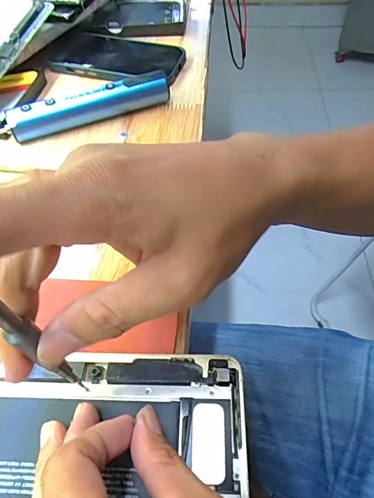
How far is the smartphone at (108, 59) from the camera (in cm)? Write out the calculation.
Opposite edges: (51, 51), (180, 71)
Actual size parallel to the image plane: about 14.8 cm
Size in pixels = sqrt((180 - 51)^2 + (71 - 51)^2) = 131 px
Focal length: about 370 px
Distance = focal length * actual size / size in pixels = 370 * 14.8 / 131 = 41.8 cm
